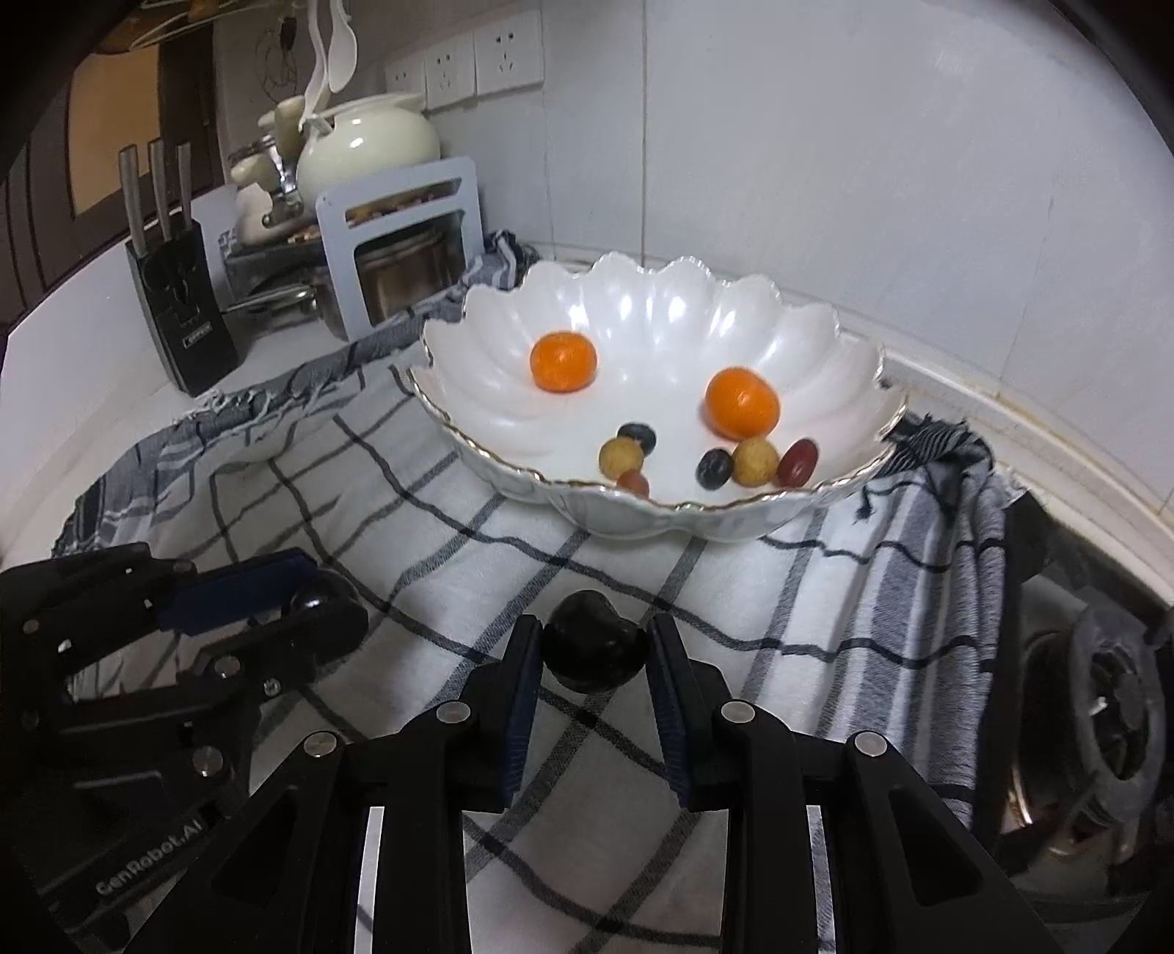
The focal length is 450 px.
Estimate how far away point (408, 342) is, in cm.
36.8
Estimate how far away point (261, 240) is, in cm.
37.1
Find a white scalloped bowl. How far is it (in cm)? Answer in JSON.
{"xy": [666, 329], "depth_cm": 33.7}
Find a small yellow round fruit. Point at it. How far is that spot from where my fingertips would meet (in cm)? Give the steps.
Where the fingertips would meet: at (597, 629), depth ~ 12.9 cm
Small yellow round fruit: at (621, 455), depth ~ 23.1 cm
Forward = object depth - fingertip depth = 23.1 - 12.9 = 10.2 cm
Right of the fingertips ~ 1.3 cm
Down from the fingertips ~ -6.2 cm
Straight-line distance = sqrt(forward**2 + right**2 + down**2) = sqrt(10.2**2 + 1.3**2 + (-6.2)**2) = 12.0 cm
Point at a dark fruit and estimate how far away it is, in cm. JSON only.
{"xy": [715, 468], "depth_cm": 22.8}
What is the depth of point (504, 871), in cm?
11.7
